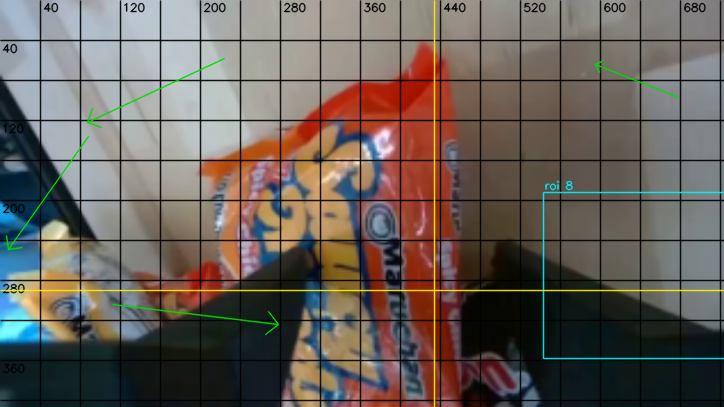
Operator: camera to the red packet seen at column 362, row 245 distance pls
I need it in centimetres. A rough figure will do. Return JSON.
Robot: {"result_cm": 9}
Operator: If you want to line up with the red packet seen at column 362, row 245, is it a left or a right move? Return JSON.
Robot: {"result": "left"}
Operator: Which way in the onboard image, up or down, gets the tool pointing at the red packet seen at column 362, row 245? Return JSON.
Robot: {"result": "up"}
